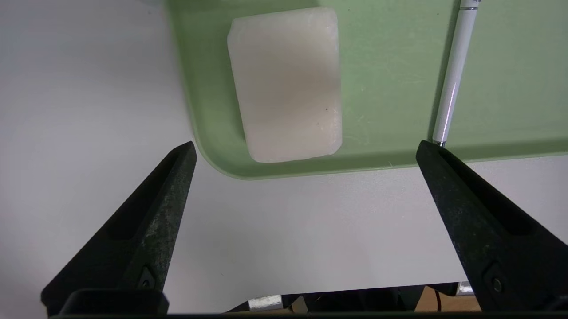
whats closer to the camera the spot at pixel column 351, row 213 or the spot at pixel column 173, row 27 The spot at pixel column 173, row 27
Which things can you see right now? I can see a green tray holding a pale rectangular block and a slim white pen-like stick, a pale surface beneath it, and my two dark gripper fingers.
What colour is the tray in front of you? The tray is light green.
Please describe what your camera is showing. My two dark gripper fingers are in front of a green tray on a pale surface, with a whitish rounded block and a thin white pen-like stick lying in the tray.
